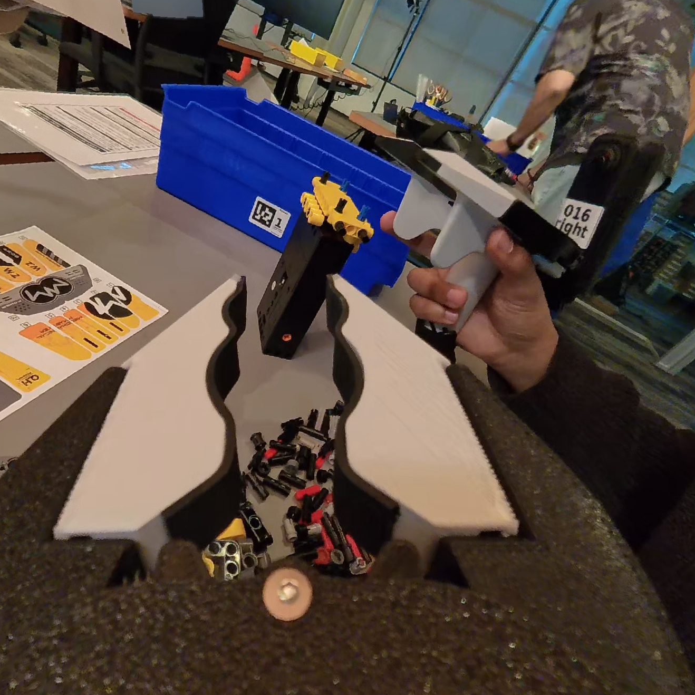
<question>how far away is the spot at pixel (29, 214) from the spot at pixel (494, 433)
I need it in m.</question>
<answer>0.374</answer>
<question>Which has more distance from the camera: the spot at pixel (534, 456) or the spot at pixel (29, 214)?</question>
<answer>spot at pixel (29, 214)</answer>
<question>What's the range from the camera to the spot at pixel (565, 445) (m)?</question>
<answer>0.395</answer>
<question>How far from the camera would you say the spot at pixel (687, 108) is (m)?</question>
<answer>1.393</answer>
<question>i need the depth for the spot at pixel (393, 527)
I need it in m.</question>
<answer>0.070</answer>
